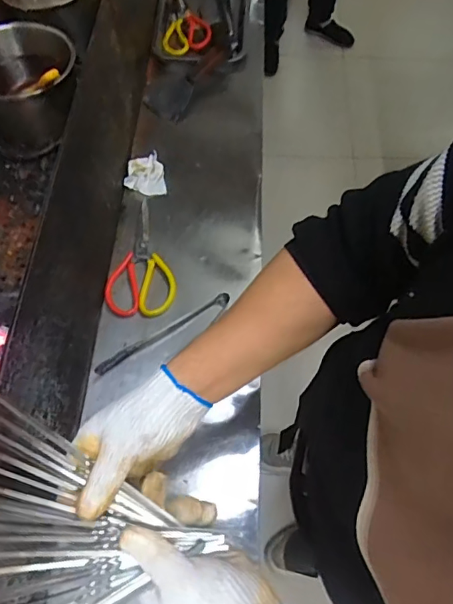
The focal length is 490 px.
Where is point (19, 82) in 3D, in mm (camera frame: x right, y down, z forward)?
(-314, -333, 729)

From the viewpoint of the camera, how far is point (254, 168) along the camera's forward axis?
0.906m

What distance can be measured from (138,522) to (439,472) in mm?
282

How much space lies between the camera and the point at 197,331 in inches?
30.39

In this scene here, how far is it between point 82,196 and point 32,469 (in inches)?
15.20

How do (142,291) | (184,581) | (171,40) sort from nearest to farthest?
(184,581), (142,291), (171,40)

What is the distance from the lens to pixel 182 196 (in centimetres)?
88.2

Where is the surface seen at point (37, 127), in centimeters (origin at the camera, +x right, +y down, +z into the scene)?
(-27.8, -25.6, 70.9)

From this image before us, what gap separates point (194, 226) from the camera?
2.736 feet

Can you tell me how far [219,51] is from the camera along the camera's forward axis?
1.013m

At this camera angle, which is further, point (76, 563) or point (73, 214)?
point (73, 214)

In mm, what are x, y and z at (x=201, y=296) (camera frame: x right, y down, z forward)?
(-40, -9, 784)

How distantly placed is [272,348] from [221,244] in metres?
0.399

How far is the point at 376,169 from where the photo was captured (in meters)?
1.642

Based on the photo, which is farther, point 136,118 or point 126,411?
point 136,118

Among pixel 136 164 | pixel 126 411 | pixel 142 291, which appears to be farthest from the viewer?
pixel 136 164

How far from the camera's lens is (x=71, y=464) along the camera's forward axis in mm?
451

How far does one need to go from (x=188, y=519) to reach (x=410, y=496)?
0.708 feet

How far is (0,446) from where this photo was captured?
0.447m

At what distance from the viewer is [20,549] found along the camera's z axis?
1.370 ft

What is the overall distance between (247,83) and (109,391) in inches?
26.03

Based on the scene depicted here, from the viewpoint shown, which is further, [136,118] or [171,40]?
[171,40]

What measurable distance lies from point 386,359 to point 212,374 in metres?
0.174
